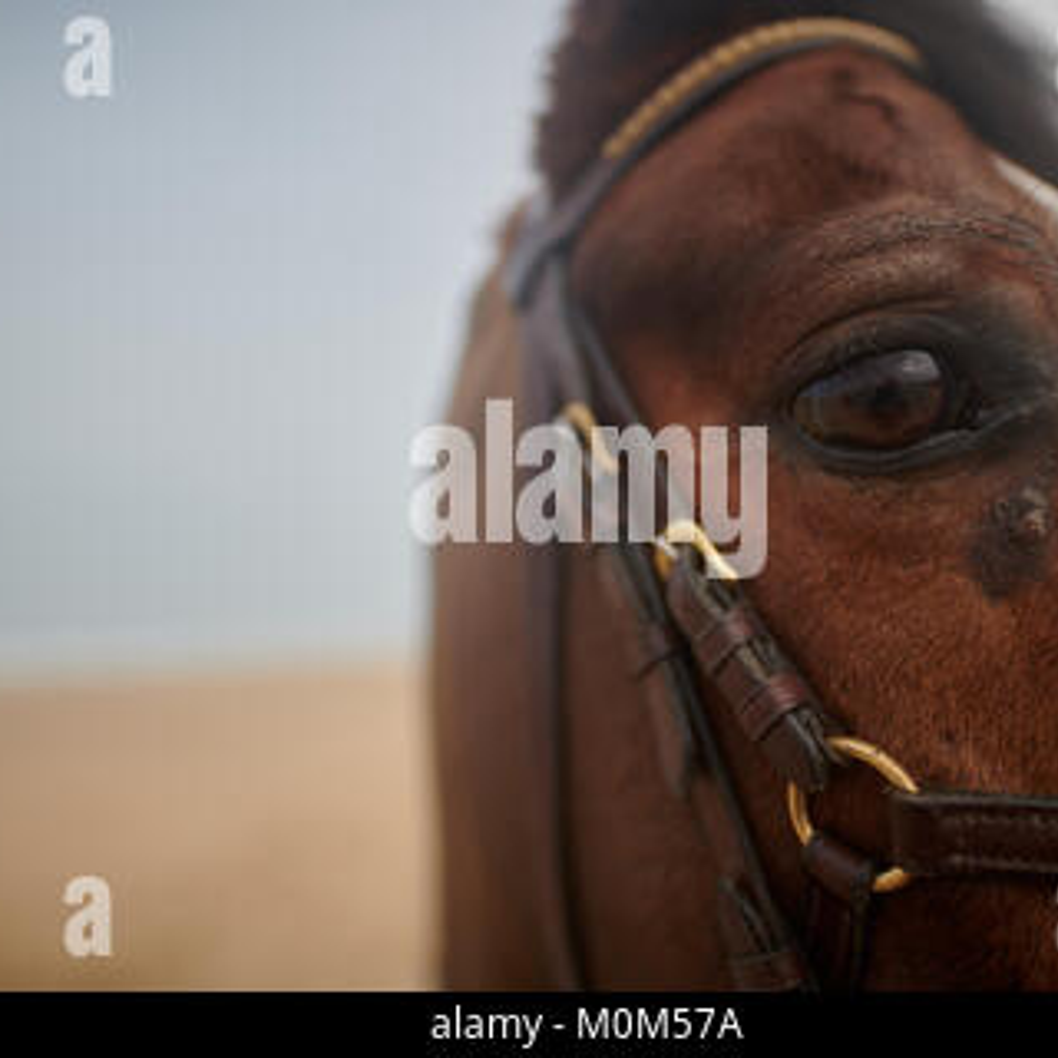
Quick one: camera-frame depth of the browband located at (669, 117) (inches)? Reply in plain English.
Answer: The browband located at (669, 117) appears at a camera distance of 12.1 in.
